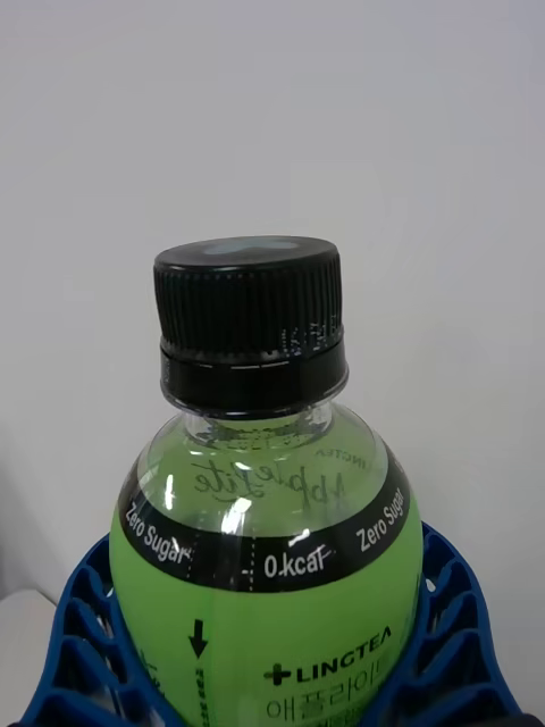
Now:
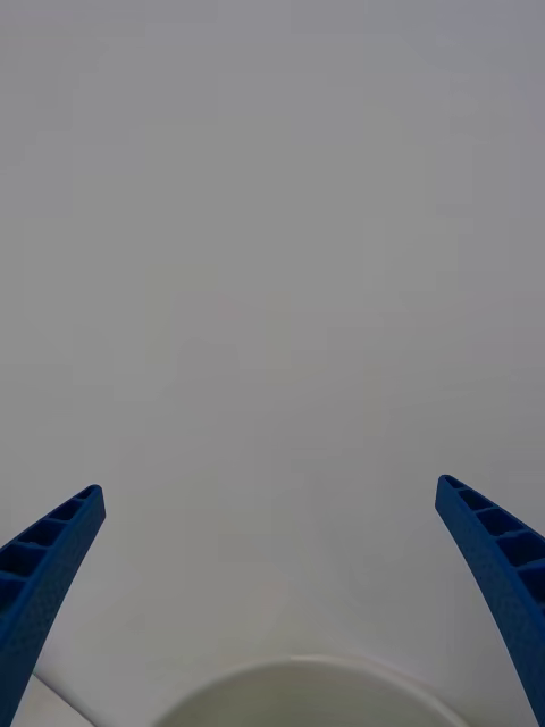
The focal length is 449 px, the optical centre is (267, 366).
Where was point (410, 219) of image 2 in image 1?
[459, 189]
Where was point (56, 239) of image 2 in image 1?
[42, 217]
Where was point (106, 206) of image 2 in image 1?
[92, 177]
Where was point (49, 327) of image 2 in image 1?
[48, 316]
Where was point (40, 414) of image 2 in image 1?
[50, 406]
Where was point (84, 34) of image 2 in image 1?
out of view
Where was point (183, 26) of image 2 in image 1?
out of view
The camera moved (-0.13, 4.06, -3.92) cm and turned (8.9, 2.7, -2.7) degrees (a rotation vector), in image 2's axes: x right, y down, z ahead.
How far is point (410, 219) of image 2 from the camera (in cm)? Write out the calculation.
Match in image 1: (459, 189)
Lens distortion: small
Without the rotation = (459, 189) rotated by (-8.9, -2.7, 2.7) degrees = (432, 276)
Shift in y = 276 - 219 = 57 px
Pixels from centre = 276 - 366 = -90 px
Depth = (focal length × move down - pixels from centre × move ahead) / shift = (449 × 4.06 - (-90) × (-3.92)) / 57 = (1822.94 - 352.8) / 57 = 1470.14 / 57 = 25.8 cm
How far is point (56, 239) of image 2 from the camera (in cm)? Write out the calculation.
Match in image 1: (42, 217)
Lens distortion: small
Without the rotation = (42, 217) rotated by (-8.9, -2.7, 2.7) degrees = (30, 278)
Shift in y = 278 - 239 = 39 px
Pixels from centre = 278 - 366 = -88 px
Depth = (focal length × move down - pixels from centre × move ahead) / shift = (449 × 4.06 - (-88) × (-3.92)) / 39 = (1822.94 - 344.96) / 39 = 1477.98 / 39 = 37.9 cm
